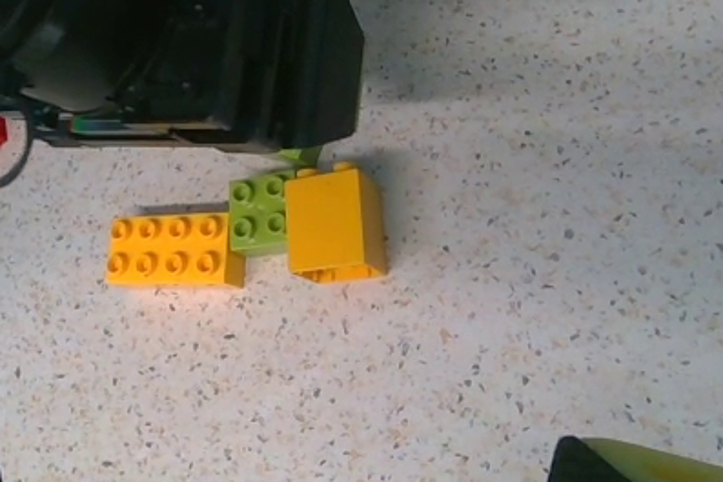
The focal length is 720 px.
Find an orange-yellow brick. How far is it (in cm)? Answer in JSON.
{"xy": [157, 250], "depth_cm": 32.5}
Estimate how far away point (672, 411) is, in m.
0.243
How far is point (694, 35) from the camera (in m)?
0.267
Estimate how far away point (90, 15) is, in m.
0.182
